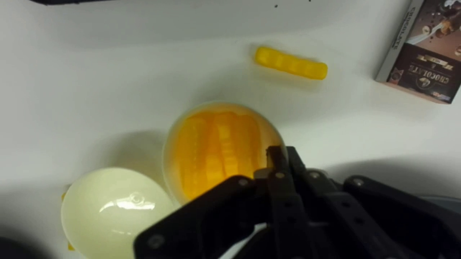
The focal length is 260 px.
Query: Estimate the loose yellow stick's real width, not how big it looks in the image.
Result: 1.3 cm
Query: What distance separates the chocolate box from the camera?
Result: 17.4 cm
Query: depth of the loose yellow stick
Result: 18.5 cm
